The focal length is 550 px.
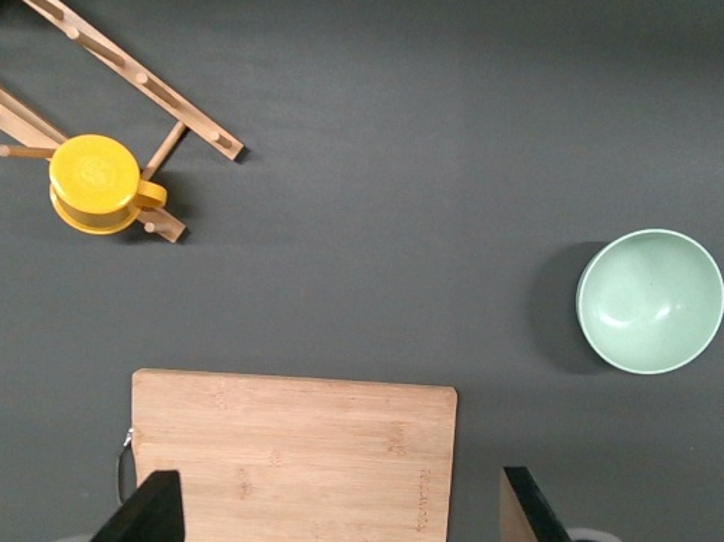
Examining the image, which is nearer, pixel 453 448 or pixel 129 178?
pixel 129 178

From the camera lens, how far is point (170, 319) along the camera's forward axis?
22.32 inches

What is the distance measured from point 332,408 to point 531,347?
0.698 feet

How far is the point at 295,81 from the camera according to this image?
1.800 feet

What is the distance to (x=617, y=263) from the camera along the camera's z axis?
53.3 cm

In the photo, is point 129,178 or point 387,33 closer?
point 129,178

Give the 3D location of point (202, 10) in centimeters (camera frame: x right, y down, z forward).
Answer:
(-15.6, -25.4, 54.9)

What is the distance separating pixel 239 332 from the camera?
56.4 centimetres

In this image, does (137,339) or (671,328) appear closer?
(671,328)

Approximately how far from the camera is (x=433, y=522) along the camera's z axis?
0.555 metres

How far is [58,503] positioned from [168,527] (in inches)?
21.77

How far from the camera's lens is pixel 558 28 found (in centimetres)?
53.6

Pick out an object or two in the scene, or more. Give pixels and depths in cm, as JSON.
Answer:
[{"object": "cutting board", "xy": [298, 434], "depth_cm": 55.6}]

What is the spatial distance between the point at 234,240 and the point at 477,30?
31.7 centimetres

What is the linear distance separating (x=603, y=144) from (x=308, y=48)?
1.004ft

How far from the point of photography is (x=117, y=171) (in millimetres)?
464

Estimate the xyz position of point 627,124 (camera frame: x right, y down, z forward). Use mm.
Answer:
(263, -144, 538)

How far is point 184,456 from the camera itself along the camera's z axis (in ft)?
1.850
